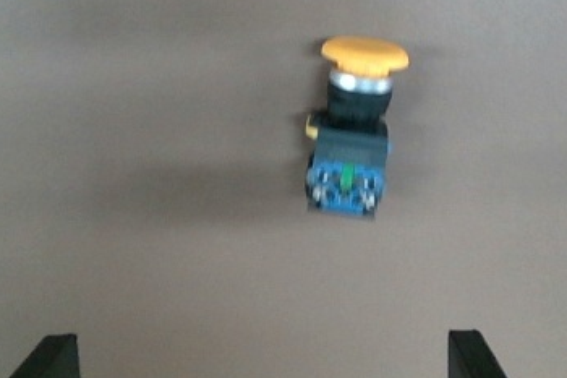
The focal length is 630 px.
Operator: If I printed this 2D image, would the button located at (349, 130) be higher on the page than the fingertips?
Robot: yes
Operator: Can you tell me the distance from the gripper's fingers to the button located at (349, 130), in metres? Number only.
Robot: 0.138
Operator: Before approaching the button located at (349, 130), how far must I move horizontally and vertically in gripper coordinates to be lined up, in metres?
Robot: right: 0.032, up: 0.038
